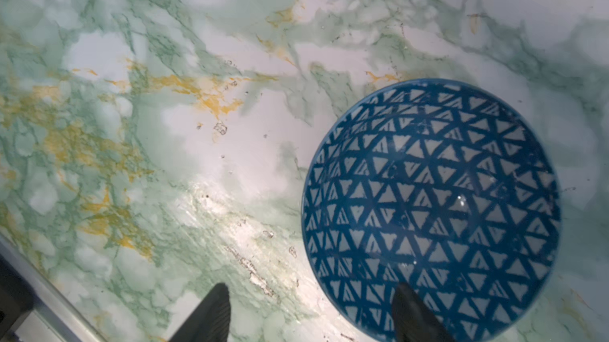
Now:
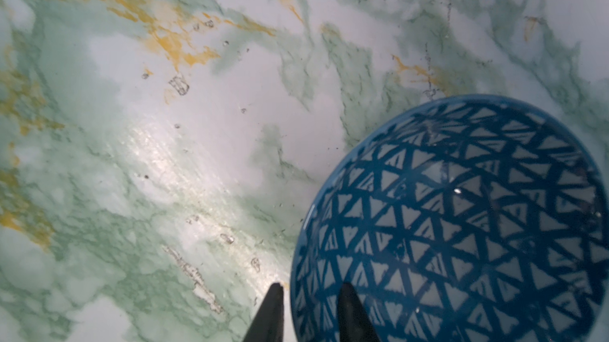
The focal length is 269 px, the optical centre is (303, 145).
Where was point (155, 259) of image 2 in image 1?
[220, 257]
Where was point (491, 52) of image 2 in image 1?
[445, 49]
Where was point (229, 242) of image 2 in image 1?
[270, 236]
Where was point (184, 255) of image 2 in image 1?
[239, 251]
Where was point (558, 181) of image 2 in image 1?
[498, 130]
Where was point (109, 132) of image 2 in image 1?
[180, 169]
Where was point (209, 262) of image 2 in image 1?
[258, 254]
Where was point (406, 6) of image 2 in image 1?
[368, 35]
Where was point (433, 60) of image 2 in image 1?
[399, 66]
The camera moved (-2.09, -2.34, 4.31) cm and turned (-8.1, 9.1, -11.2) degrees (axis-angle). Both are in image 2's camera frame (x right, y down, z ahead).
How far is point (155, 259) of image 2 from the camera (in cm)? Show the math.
In image 1: (220, 257)
Lens distortion: small, but non-square pixels can throw off triangulation
Depth ≈ 13.7 cm
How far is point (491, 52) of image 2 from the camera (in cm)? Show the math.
In image 1: (445, 49)
Lens distortion: small
With the camera's turn undone = (445, 49) rotated by (8.1, -9.1, 11.2) degrees = (419, 38)
Parallax in x = 419 - 491 = -72 px
Pixels from centre = 419 - 303 = 116 px
Depth = (focal length × move right - pixels from centre × move ahead) / parallax = (269 × (-2.09) - 116 × 4.31) / (-72) = (-562.21 - 499.96) / (-72) = -1062.17 / (-72) = 14.8 cm
